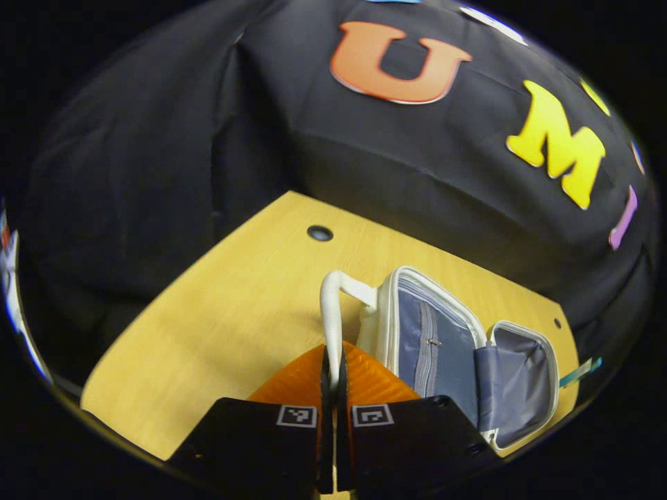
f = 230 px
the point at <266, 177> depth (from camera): 53 centimetres
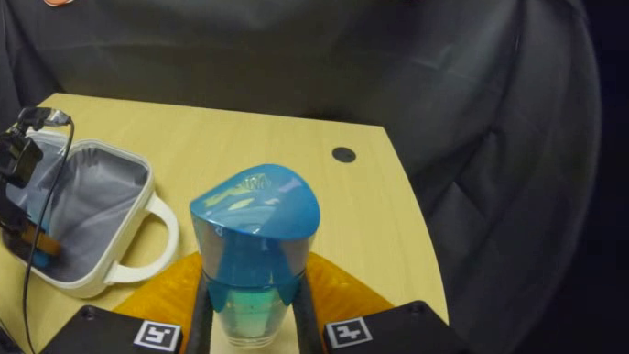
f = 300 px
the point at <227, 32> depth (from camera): 59 centimetres
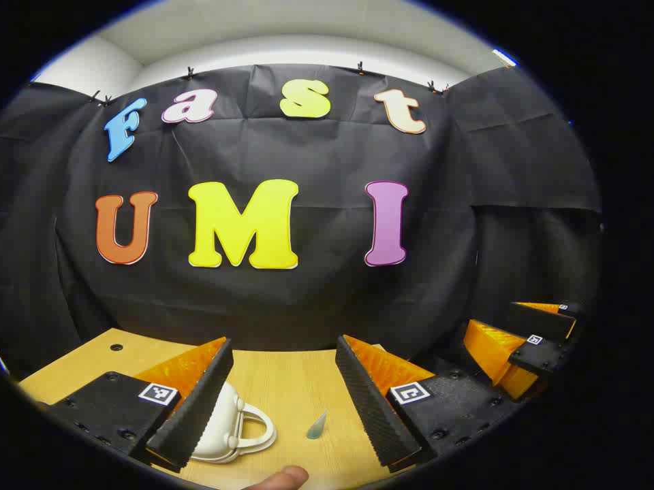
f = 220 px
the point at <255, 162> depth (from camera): 58 centimetres
